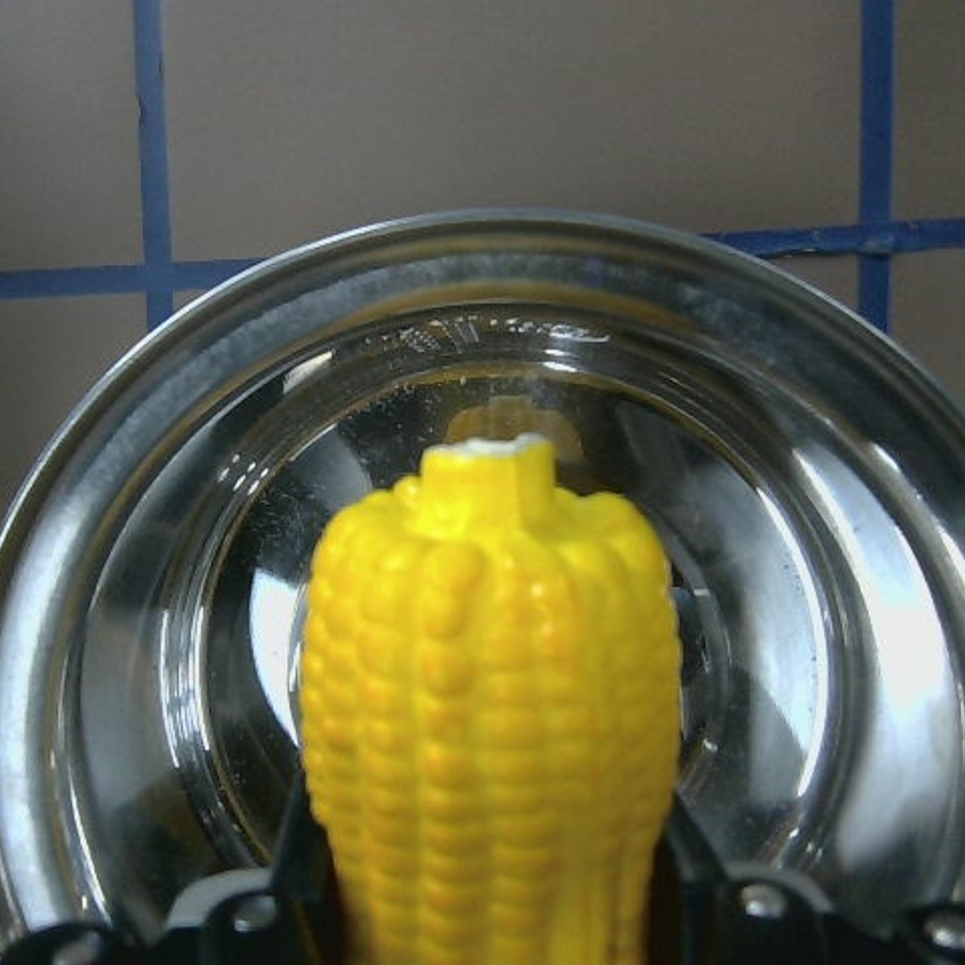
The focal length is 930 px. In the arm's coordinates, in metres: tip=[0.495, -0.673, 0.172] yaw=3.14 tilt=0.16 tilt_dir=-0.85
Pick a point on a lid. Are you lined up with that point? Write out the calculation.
Lid: pixel (859, 553)
Going straight down, the gripper lands at: (479, 821)
Error right in the picture: about 0.088 m
Error up in the picture: about 0.040 m
Picture right, in the arm's axes = (cos(yaw), sin(yaw)) = (cos(3.14), sin(3.14)) = (-1.000, 0.002)
Picture up, in the arm's axes = (-sin(yaw), cos(yaw)) = (-0.002, -1.000)
Move = error right * picture right + error up * picture up = 0.088 * (-1.000, 0.002) + 0.040 * (-0.002, -1.000) = (-0.088, -0.040) m
New position = tip + move = (0.495, -0.673) + (-0.088, -0.040) = (0.407, -0.713) m
Length of the move = sqrt((-0.088)^2 + (-0.040)^2) = 0.097 m
Lined up (within 0.02 m)? 0.097 >= 0.02, so no
